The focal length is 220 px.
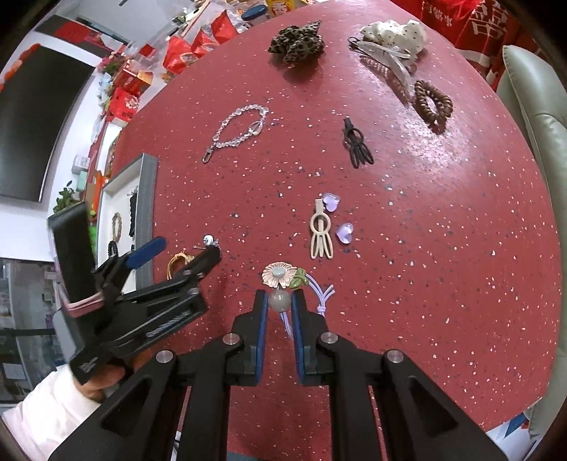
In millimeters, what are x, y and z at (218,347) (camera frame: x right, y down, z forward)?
(-21, 37, 68)

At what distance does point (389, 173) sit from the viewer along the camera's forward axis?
0.18 metres

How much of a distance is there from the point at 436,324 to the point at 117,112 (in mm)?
2512

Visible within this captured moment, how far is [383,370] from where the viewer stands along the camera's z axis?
2.25 inches

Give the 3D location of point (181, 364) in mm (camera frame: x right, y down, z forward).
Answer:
(-34, 43, 62)

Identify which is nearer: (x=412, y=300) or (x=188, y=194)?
(x=412, y=300)

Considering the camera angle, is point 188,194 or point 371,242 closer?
point 371,242

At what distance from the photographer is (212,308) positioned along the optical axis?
24.9 cm

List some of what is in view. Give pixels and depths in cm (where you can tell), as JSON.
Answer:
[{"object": "brown spiral tie", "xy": [433, 103]}, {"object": "flower hair tie", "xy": [279, 277]}, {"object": "black clip", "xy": [356, 143], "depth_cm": 19.1}, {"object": "dotted white scrunchie", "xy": [393, 30]}, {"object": "grey-rimmed white tray", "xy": [147, 198], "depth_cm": 30.5}, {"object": "leopard scrunchie", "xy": [296, 40]}]

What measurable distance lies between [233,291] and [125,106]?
2431mm

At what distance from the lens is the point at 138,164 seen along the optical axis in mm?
326

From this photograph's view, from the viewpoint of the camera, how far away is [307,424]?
18.6 centimetres

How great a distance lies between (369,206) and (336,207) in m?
0.03

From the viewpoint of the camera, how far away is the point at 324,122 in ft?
0.69

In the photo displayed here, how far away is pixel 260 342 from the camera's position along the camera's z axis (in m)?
0.08

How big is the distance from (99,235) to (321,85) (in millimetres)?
514

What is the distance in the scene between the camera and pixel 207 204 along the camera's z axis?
0.874 feet

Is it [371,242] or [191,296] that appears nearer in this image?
[191,296]
